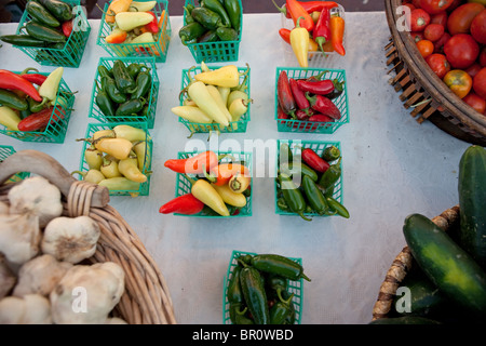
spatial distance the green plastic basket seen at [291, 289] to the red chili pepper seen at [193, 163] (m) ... 0.252
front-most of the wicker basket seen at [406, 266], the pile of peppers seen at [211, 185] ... wicker basket
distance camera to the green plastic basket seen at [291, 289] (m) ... 0.596
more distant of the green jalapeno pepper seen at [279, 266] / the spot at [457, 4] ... spot at [457, 4]
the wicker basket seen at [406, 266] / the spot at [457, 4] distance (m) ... 0.472
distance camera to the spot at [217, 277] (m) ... 0.604
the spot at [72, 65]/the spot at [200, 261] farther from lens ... spot at [72, 65]
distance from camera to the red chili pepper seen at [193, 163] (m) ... 0.588
